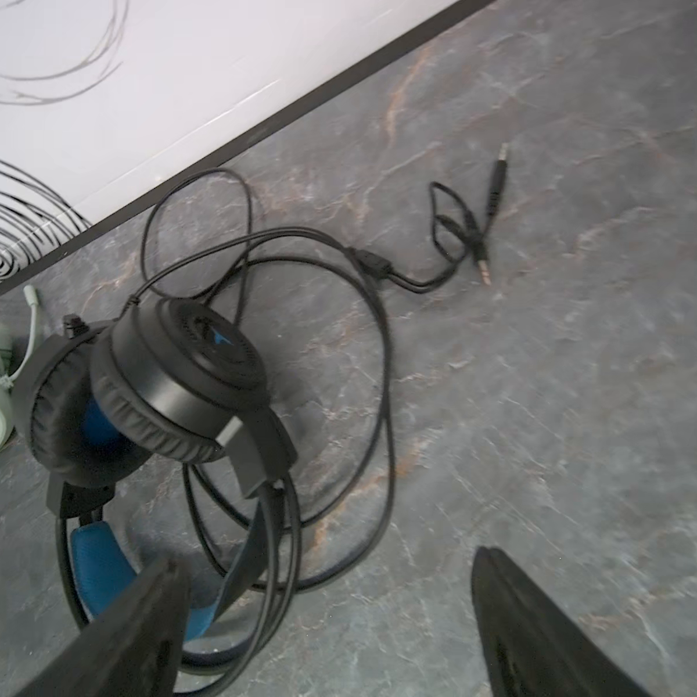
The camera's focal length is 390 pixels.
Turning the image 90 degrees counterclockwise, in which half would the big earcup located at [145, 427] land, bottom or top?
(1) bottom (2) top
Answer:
(1)
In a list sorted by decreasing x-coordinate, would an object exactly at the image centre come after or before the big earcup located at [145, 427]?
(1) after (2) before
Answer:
(2)
